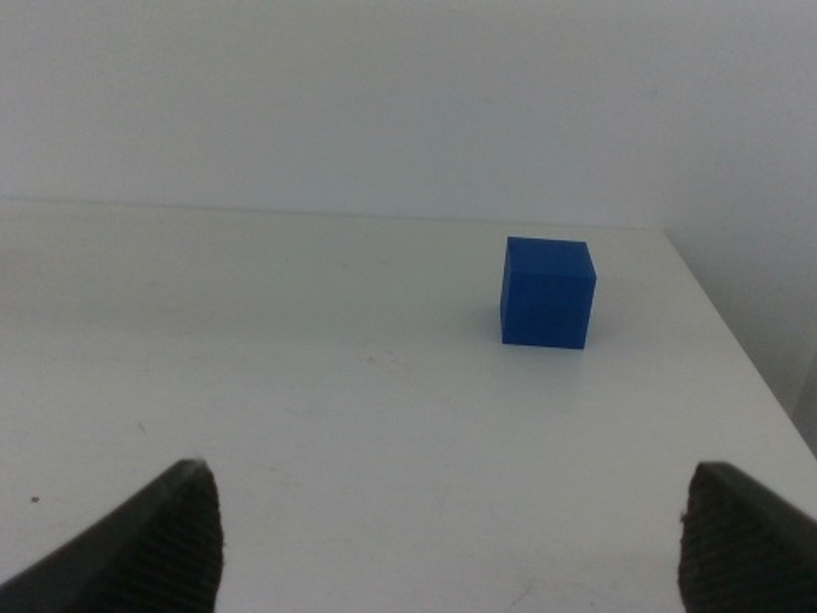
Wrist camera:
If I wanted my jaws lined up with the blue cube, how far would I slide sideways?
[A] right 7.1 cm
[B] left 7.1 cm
A
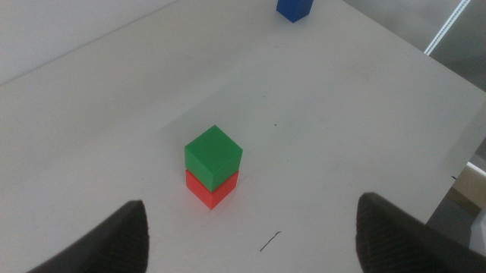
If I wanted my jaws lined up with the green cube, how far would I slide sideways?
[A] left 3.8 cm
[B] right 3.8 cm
A
